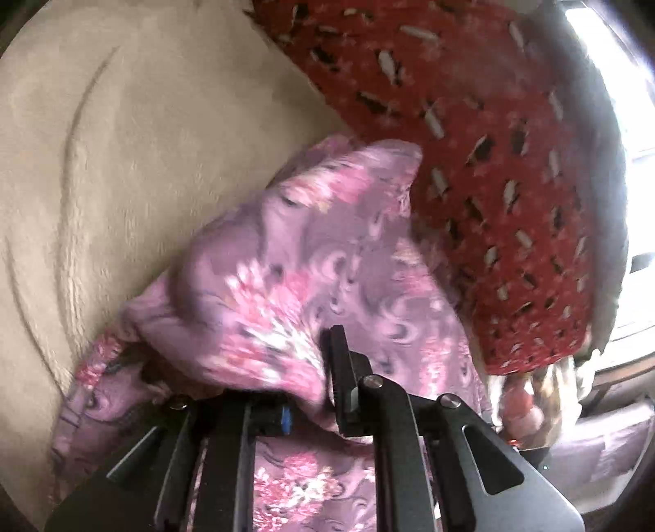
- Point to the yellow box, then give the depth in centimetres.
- not in frame
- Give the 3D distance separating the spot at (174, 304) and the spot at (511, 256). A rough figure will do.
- 41 centimeters
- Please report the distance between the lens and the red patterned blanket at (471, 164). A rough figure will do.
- 26 centimeters
